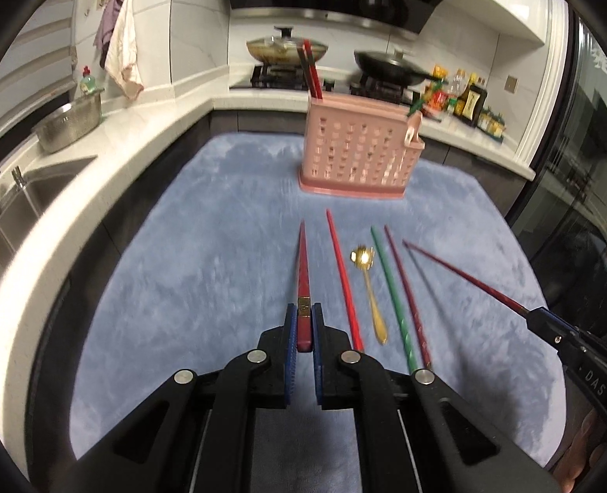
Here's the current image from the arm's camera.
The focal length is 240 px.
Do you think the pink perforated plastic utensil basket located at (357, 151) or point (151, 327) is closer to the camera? point (151, 327)
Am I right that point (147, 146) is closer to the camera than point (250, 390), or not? No
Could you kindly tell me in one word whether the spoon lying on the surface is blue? Gold
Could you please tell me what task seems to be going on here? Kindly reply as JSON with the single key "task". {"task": "picking up chopsticks with grippers, perhaps to sort them or put them away"}
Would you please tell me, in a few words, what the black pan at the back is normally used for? Frying or cooking food
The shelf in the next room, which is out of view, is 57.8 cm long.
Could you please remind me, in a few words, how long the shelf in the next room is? 57.8 cm long
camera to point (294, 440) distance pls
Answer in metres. 0.151
